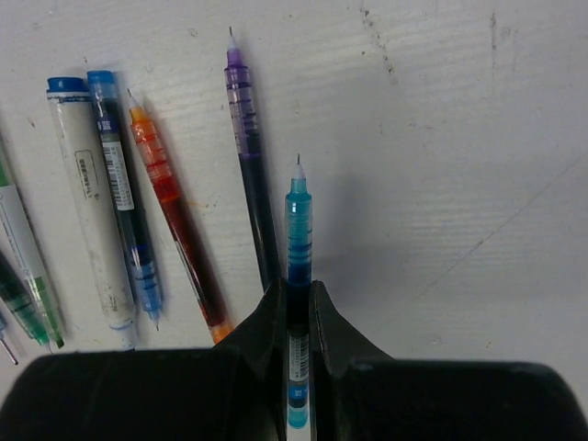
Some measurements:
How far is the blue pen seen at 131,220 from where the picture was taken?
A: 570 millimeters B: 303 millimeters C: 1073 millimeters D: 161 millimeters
D
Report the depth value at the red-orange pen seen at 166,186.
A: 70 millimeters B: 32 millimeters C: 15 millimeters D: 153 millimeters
D
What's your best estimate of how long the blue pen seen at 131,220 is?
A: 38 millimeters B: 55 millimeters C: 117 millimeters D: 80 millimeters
C
